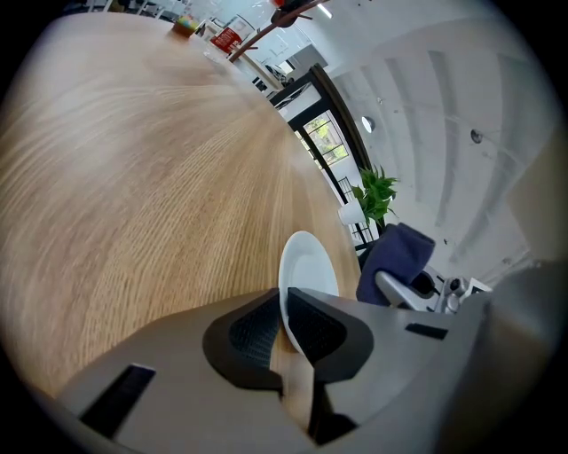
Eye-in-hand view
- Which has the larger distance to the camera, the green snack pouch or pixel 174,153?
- No green snack pouch in view, so I can't say.
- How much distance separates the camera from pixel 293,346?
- It's 105 mm away.
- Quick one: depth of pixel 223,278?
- Pixel 223,278 sits about 77 mm away.
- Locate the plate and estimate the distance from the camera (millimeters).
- 311,267, 168 mm
